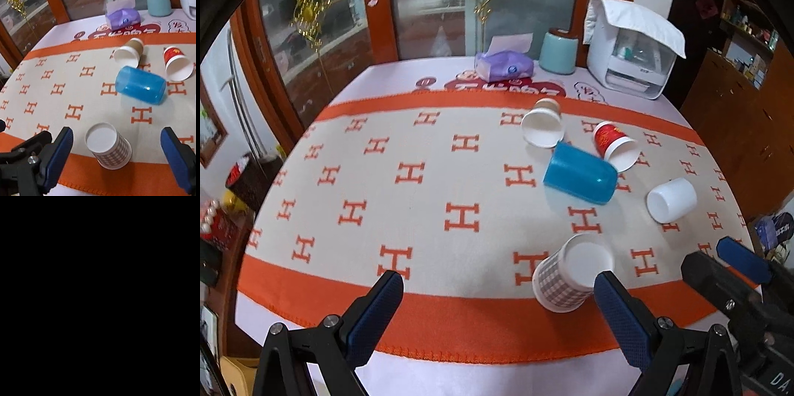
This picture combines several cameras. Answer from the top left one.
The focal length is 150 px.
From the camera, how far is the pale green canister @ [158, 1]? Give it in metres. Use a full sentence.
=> The distance between the lens and the pale green canister @ [158, 1] is 0.568 metres.
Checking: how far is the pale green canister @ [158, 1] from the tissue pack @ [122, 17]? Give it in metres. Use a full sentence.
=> Between the pale green canister @ [158, 1] and the tissue pack @ [122, 17], the distance is 0.180 metres.
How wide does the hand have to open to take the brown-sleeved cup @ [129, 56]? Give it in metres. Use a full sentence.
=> The width across the brown-sleeved cup @ [129, 56] works out to 0.091 metres.
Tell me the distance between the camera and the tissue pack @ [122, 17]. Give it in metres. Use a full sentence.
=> The tissue pack @ [122, 17] is at a depth of 0.589 metres.
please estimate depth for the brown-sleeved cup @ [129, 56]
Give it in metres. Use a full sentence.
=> The brown-sleeved cup @ [129, 56] appears at a camera distance of 0.413 metres.
